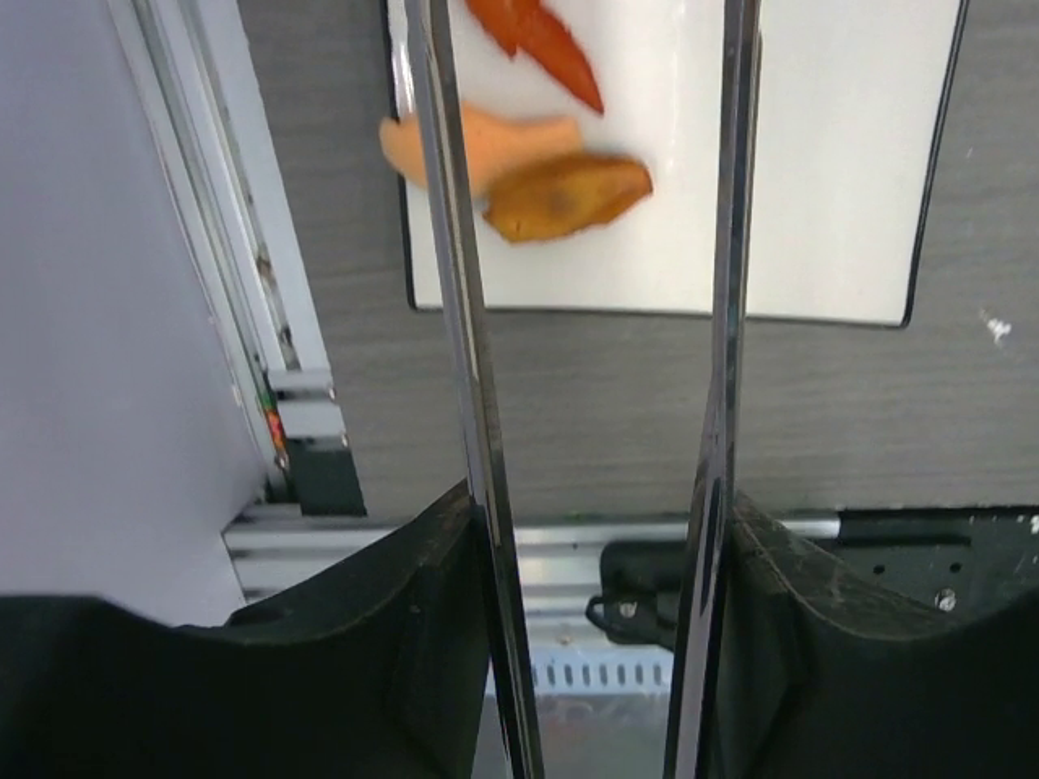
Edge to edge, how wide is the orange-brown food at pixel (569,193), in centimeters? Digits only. 2.9
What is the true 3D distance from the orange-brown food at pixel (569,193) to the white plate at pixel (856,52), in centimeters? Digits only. 12.1
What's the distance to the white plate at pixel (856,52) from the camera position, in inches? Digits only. 10.4
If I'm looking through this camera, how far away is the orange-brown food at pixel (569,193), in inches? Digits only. 10.9
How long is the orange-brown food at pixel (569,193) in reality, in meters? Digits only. 0.068
